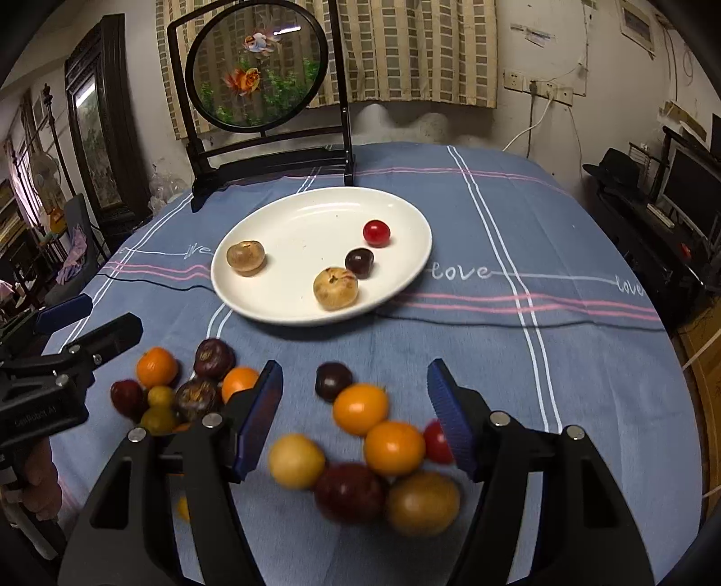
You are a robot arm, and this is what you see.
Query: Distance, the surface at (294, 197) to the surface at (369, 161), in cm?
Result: It's about 24.8 cm.
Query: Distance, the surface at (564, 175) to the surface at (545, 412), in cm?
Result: It's about 128.8 cm.
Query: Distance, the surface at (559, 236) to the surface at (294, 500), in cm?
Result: It's about 42.6 cm.
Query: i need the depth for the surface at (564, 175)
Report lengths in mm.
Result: About 926 mm from the camera.
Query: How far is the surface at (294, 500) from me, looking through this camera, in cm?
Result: Roughly 14.7 cm.
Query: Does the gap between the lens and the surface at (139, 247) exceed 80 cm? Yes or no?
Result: No
